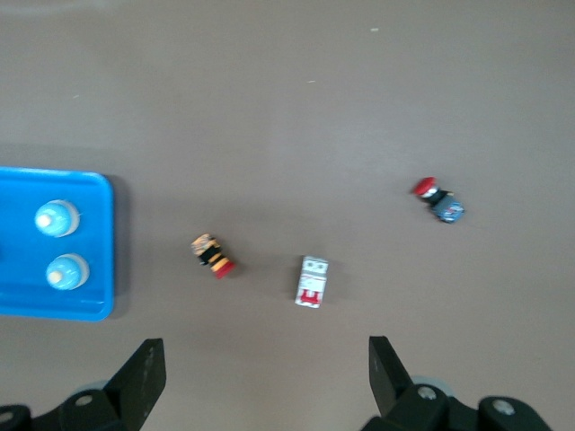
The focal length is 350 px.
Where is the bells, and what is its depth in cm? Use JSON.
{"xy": [56, 218], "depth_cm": 58.2}
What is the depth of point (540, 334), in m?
0.59
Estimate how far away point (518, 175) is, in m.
0.56
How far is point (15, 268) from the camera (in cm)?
63.8
